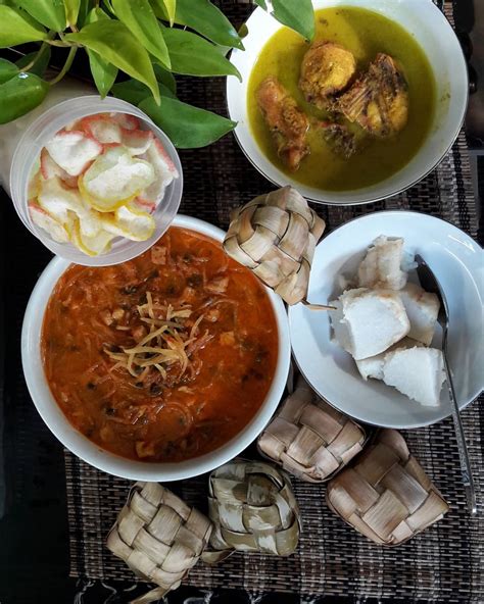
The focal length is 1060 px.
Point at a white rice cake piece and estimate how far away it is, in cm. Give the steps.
Pixel: (369, 321)
Opposite edges: (333, 326), (405, 315)
Size in the image = sqrt((405 - 333)^2 + (326 - 315)^2) = 73 px
Physical size ≈ 5.3 cm
Depth = focal length * physical size / size in the image = 1060 * 5.3 / 73 = 77.0 cm
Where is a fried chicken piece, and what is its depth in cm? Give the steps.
Pixel: (284, 121)
Opposite edges: (268, 78), (299, 164)
Size in the image = sqrt((299 - 268)^2 + (164 - 78)^2) = 91 px
Physical size ≈ 6.7 cm
Depth = focal length * physical size / size in the image = 1060 * 6.7 / 91 = 78.0 cm
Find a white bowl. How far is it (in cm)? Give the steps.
Pixel: (113, 459)
Opposite edges: (23, 363), (273, 412)
Size in the image = sqrt((273 - 23)^2 + (412 - 363)^2) = 255 px
Physical size ≈ 18.2 cm
Depth = focal length * physical size / size in the image = 1060 * 18.2 / 255 = 75.7 cm
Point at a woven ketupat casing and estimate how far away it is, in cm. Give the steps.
Pixel: (386, 493)
Opposite edges: (346, 468), (435, 521)
Size in the image = sqrt((435 - 346)^2 + (521 - 468)^2) = 104 px
Physical size ≈ 7.6 cm
Depth = focal length * physical size / size in the image = 1060 * 7.6 / 104 = 77.5 cm
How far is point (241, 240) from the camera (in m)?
0.68
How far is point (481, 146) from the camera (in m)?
0.82
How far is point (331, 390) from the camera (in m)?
0.77
